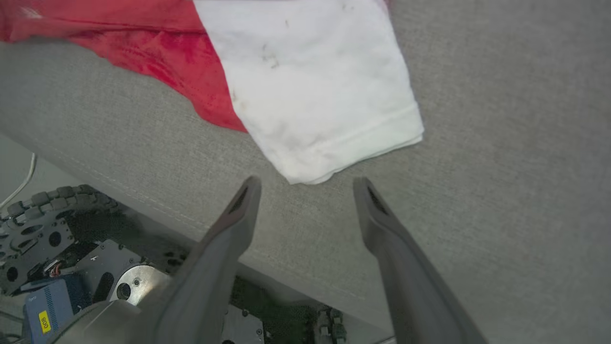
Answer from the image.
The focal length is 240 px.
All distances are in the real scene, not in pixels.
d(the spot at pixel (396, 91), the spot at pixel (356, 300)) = 134 mm
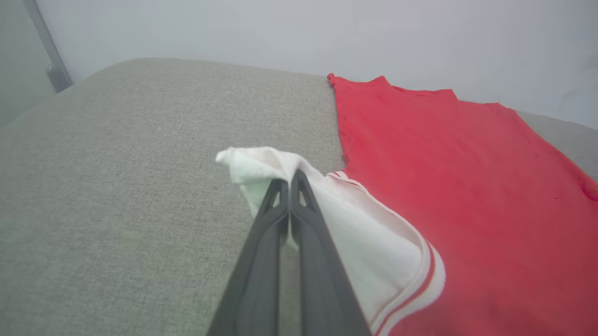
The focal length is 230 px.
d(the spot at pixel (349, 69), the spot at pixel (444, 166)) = 424 mm
